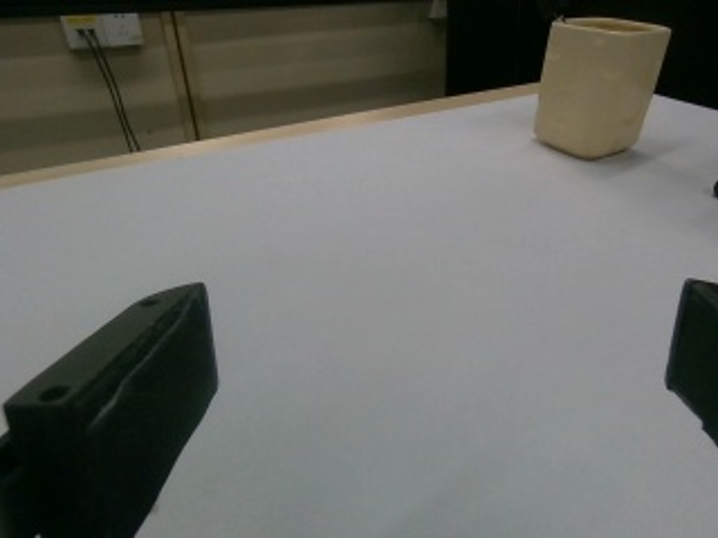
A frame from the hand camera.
Prompt: How far off is the spot at pixel x=676, y=465 from whoever took this picture, in mm?
Response: 180

Prompt: the spot at pixel x=342, y=75 further from lens than the spot at pixel x=57, y=339
Reply YES or NO.
Response: YES

Prompt: So how far is the spot at pixel x=200, y=323 from the spot at pixel x=313, y=317, in mm?
Response: 170

Prompt: I need to know which is nearer the camera, the spot at pixel x=313, y=317 or the spot at pixel x=212, y=238.
Response: spot at pixel x=313, y=317

Prompt: Which sits closer to the camera, the spot at pixel x=445, y=344 or the spot at pixel x=200, y=323, in this frame?
Response: spot at pixel x=200, y=323

Prompt: what is distance between the spot at pixel x=342, y=75 and the spot at pixel x=445, y=344
I need it in mm.
Response: 1586

Prompt: Compute the norm of the vector from the spot at pixel x=212, y=238 to the spot at pixel x=676, y=465. I need it in mm.
Response: 281

